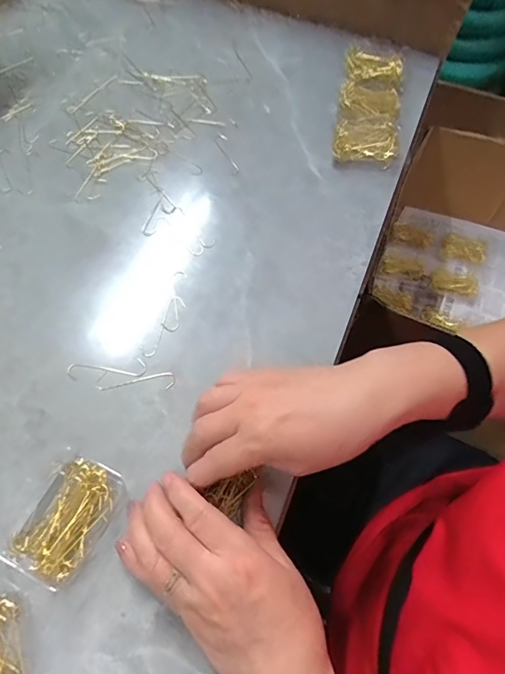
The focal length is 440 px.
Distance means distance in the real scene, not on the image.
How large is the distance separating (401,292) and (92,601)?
608 mm

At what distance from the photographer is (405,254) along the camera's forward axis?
0.774 metres

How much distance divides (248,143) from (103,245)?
0.204 m

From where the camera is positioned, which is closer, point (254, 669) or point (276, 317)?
point (254, 669)

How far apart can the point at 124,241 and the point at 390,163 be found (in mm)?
294

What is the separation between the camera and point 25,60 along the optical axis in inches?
21.94

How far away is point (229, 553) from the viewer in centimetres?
26.1

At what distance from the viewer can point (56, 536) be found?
11.65 inches

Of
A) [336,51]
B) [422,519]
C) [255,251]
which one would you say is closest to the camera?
[422,519]

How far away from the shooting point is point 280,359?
0.373 metres

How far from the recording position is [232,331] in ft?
1.269

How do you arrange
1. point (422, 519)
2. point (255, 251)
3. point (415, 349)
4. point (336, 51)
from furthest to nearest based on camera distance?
point (336, 51) > point (255, 251) > point (422, 519) > point (415, 349)

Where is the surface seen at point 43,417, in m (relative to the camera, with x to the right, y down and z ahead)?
(-0.163, 0.063, 0.345)

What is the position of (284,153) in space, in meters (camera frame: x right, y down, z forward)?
(0.036, -0.205, 0.493)

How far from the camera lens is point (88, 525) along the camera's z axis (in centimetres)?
30.1

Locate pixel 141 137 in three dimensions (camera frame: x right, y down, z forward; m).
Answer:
(-0.126, -0.225, 0.498)

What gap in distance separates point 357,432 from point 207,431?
9.7cm

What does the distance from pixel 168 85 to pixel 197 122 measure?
0.075m

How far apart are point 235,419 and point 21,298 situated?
0.791ft

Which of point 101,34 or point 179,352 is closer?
point 179,352

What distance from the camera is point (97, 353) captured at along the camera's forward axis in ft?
1.212

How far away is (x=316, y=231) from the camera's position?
1.446 ft

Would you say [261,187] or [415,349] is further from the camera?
[261,187]
